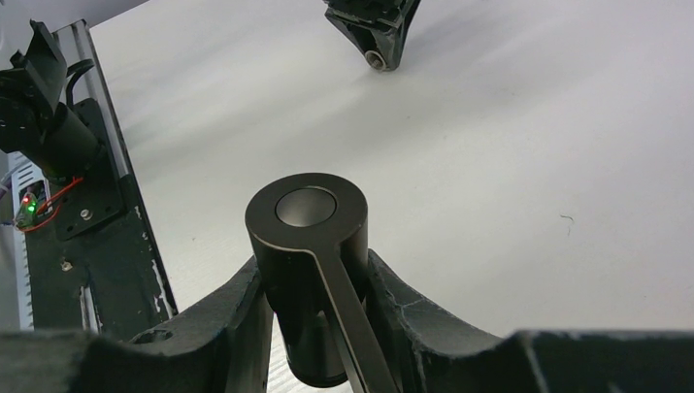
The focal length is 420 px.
Query: Camera distance of point (234,283)?
Result: 105 millimetres
Query: Say the depth of point (616,204).
Result: 337 millimetres
Query: Find the depth of point (581,264).
Result: 315 millimetres
Query: Between point (666,176) and point (151,295), how far is it?
Result: 429 millimetres
Query: What distance separates point (666,1) from the camera?
Result: 457 millimetres
Query: What's the range from the camera to point (563,229)?
Result: 332 millimetres
Query: Please determine how far apart point (581,264) and point (666,1) are.
Result: 327 millimetres
Query: Guess how far point (151,295) is from the lens.
Result: 344 millimetres
